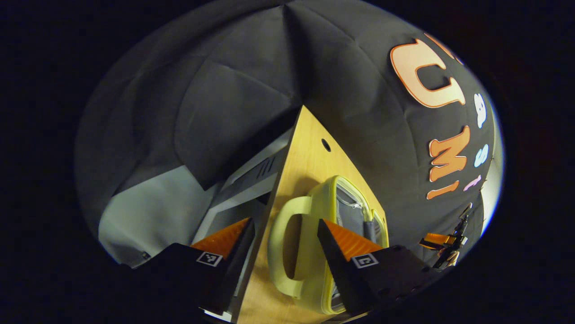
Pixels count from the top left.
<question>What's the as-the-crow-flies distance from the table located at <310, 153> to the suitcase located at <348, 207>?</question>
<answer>186 millimetres</answer>
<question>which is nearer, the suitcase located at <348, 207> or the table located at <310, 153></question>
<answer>The suitcase</answer>
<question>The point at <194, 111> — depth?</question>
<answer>418 millimetres</answer>
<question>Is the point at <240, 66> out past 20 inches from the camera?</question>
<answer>Nope</answer>
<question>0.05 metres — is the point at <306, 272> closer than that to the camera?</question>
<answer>Nope</answer>
